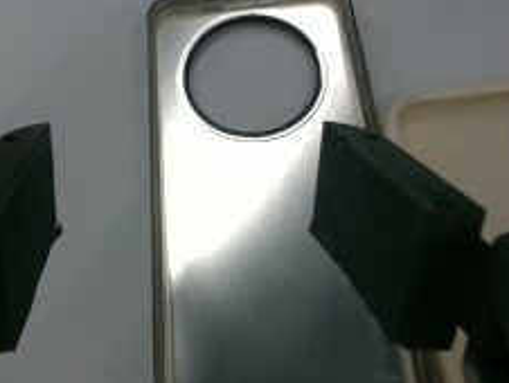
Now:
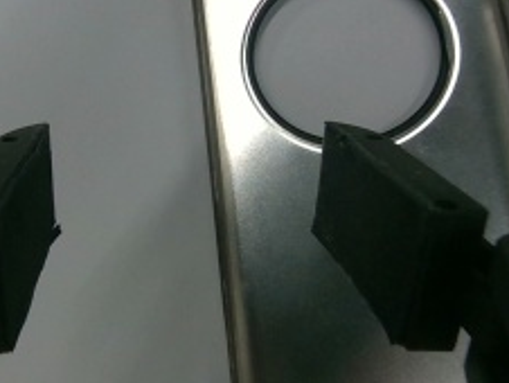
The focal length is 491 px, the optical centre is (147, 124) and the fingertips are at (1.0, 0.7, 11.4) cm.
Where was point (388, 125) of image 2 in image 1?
[278, 126]
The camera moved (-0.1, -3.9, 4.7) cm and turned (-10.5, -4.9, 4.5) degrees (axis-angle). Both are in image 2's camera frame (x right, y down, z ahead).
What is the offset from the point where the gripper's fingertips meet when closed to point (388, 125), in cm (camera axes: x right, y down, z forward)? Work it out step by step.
Match in image 1: (278, 126)
Lens distortion: small
With the camera's turn undone = (278, 126) rotated by (10.5, 4.9, -4.5) degrees = (323, 21)
Parallax in y = 21 - 125 = -104 px
Pixels from centre = 21 - 124 = -103 px
Depth = (focal length × move down - pixels from centre × move ahead) / parallax = (491 × (-3.9) - (-103) × 4.7) / (-104) = (-1914.9 - (-484.1)) / (-104) = -1430.8 / (-104) = 13.8 cm
Right of the camera = (x - centre x) × depth / focal length = (388 - 147) × 13.8 / 491 = 6.8 cm
Down from the camera = (y - centre y) × depth / focal length = (125 - 124) × 13.8 / 491 = 0.0 cm
From the fingertips = (right, down, depth) - fingertips = (6.8, 0.0, 13.8) - (1.0, 0.7, 11.4) = (5.8, -0.7, 2.4) cm
Would the fingertips close on that exact spot? no
